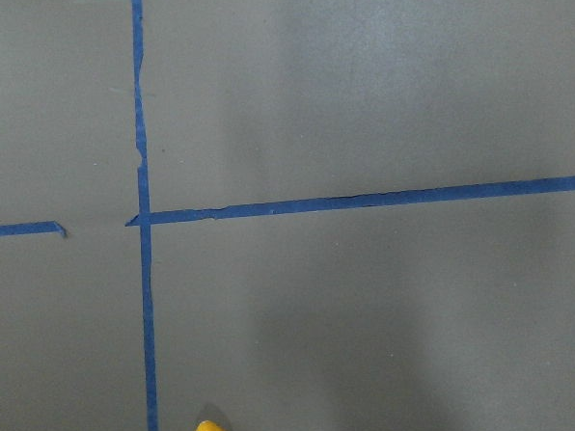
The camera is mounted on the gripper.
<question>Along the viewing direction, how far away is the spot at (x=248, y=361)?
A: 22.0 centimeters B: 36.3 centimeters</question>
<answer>B</answer>
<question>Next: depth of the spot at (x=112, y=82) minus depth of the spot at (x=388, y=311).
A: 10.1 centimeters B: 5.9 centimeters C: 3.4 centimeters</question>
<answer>B</answer>
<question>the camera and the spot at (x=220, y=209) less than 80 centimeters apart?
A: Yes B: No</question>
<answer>A</answer>
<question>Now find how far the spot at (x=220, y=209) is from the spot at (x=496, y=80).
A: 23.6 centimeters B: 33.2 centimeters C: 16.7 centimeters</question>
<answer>A</answer>
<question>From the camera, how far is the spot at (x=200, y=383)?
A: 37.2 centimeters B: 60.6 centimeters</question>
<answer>A</answer>
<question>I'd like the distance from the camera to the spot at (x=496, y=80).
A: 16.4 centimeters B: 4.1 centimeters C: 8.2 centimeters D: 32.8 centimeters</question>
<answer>D</answer>
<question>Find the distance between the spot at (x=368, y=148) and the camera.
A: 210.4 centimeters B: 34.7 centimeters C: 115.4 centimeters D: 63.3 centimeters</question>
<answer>B</answer>
